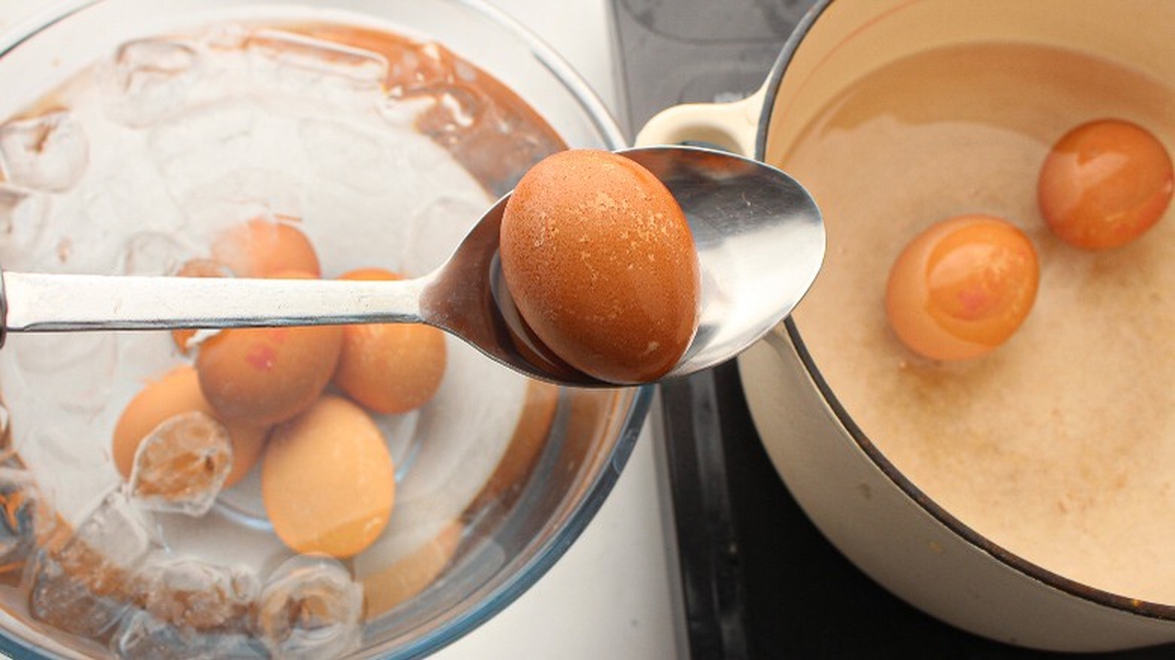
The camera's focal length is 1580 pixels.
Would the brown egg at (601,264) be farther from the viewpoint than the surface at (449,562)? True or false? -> false
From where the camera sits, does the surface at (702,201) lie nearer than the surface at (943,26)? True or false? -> true
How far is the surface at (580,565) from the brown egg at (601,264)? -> 17 centimetres
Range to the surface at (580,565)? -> 54 centimetres
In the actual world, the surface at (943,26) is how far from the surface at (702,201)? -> 14 centimetres
